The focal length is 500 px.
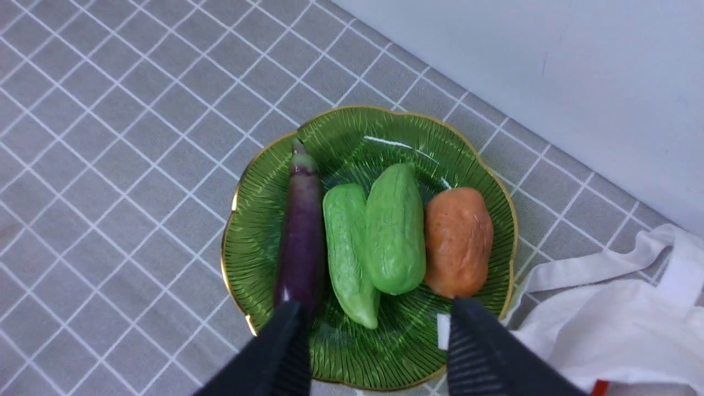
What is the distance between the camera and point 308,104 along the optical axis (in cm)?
48.5

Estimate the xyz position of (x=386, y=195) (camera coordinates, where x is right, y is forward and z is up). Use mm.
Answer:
(27, 386, 6)

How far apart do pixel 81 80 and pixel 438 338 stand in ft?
1.345

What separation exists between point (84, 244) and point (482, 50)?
1.245 feet

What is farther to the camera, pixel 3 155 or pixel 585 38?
pixel 3 155

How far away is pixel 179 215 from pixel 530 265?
0.313 metres

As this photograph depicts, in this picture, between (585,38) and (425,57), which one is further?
(425,57)

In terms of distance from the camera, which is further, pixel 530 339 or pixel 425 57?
pixel 425 57

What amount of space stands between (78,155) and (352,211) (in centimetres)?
26.6

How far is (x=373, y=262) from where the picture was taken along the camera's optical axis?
0.367 metres

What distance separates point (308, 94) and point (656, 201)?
1.081 feet

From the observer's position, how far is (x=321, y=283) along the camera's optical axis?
1.267 feet

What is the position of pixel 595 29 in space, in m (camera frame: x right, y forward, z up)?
(0.156, 0.320, 0.111)

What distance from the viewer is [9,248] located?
434mm

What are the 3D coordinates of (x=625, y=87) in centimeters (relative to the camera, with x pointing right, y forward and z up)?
(18.8, 34.4, 8.0)

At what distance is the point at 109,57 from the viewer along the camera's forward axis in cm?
49.5

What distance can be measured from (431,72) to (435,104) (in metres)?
0.036

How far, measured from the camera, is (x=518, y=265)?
43.5 cm

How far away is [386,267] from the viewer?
0.359 meters

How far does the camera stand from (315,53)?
503mm

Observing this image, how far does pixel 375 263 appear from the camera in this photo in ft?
1.199
